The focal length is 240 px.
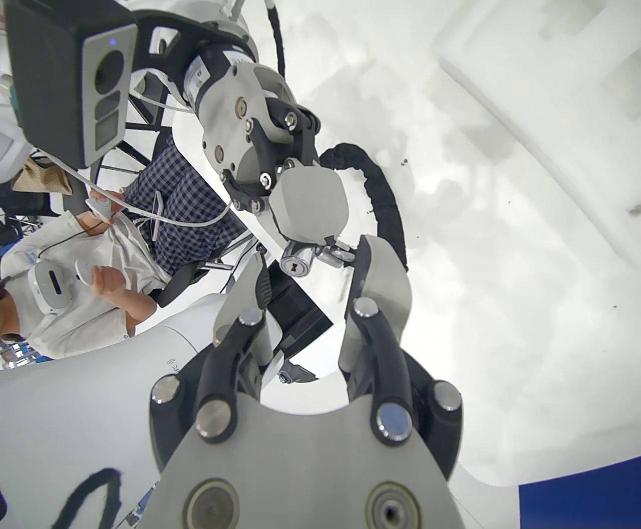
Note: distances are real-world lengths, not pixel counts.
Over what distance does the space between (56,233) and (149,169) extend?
1.191 ft

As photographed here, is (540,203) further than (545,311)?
No

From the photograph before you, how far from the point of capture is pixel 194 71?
0.151 m

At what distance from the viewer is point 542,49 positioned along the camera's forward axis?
196 millimetres

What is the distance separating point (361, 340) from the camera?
80 mm

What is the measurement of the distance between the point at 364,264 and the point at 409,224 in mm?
269

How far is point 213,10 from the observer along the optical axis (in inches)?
5.99

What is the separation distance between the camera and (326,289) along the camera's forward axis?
457 mm

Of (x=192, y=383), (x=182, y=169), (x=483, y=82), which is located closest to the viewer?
(x=192, y=383)

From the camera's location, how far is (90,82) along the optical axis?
3.32 inches

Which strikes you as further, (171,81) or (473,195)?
(473,195)

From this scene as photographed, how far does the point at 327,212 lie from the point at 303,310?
2.634 feet

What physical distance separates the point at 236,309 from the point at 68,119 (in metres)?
0.104

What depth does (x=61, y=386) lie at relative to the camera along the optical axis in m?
0.268

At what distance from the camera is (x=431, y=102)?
0.932ft

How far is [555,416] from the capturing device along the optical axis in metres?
0.309

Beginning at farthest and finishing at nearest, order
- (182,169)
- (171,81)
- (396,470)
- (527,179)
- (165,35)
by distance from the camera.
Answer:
(182,169)
(527,179)
(171,81)
(165,35)
(396,470)

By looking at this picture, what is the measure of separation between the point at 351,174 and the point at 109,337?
0.933 metres

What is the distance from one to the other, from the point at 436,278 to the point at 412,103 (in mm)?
241

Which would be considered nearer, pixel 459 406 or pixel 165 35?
pixel 459 406

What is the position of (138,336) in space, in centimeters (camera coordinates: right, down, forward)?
(-29.5, 13.8, 39.6)

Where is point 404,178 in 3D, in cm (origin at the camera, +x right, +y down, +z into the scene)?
(12.9, -10.7, 32.8)

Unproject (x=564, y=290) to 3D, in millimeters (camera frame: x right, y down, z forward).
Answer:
(312, 43, 268)
